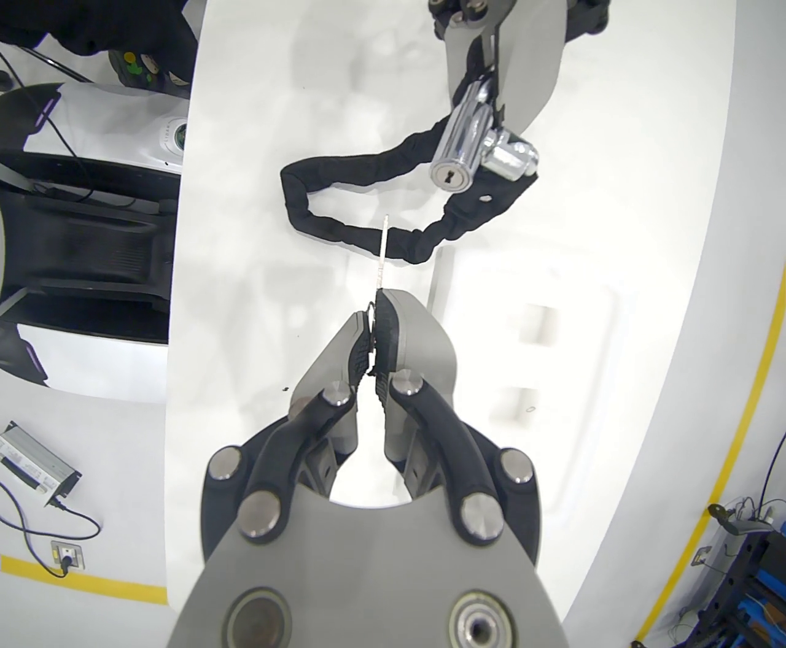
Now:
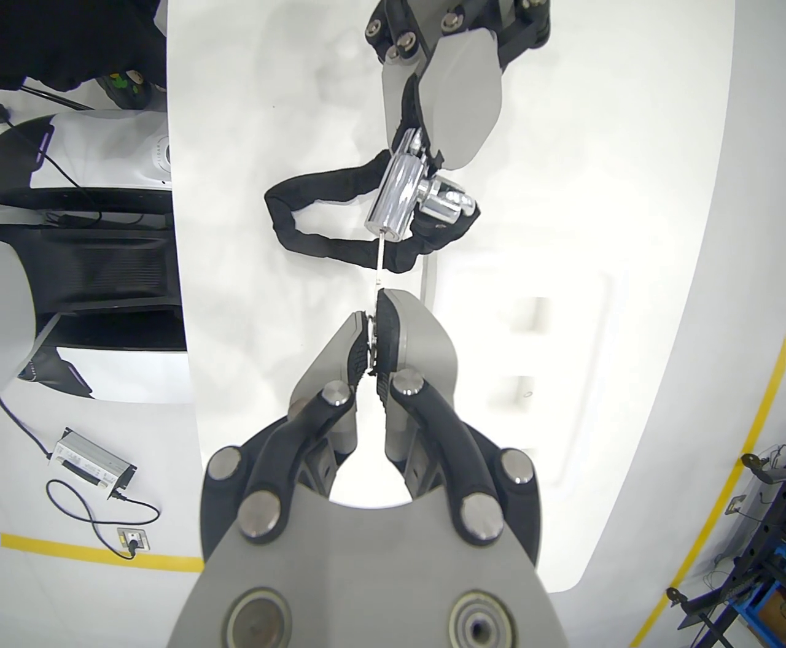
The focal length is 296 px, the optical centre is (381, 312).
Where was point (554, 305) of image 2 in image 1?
[561, 317]
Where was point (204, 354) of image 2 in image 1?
[187, 337]
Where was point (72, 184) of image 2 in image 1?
[70, 153]
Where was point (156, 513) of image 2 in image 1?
[96, 528]
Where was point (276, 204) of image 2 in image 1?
[291, 181]
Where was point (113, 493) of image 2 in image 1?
[51, 501]
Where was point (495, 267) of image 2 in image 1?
[508, 270]
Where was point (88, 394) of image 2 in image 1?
[43, 381]
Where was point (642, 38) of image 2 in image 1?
[651, 80]
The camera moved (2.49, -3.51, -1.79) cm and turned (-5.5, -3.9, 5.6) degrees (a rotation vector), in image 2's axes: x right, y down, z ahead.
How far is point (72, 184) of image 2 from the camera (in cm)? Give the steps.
In image 1: (70, 153)
Lens distortion: too large to triangulate
Depth by eye ~ 48.2 cm
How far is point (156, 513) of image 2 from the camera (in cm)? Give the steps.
In image 1: (96, 528)
Lens distortion: too large to triangulate
Depth by eye ~ 107.2 cm
